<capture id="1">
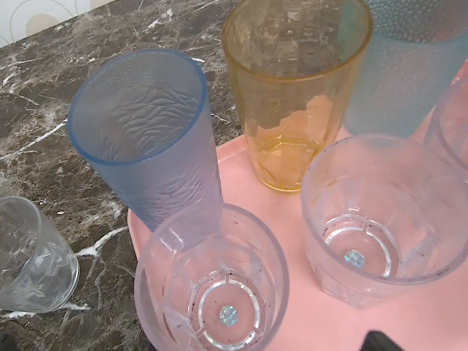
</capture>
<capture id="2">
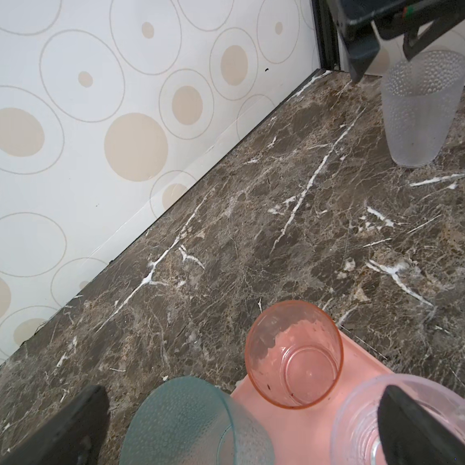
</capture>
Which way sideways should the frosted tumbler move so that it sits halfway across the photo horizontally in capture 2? Left.
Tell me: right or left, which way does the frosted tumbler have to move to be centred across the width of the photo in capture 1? Right.
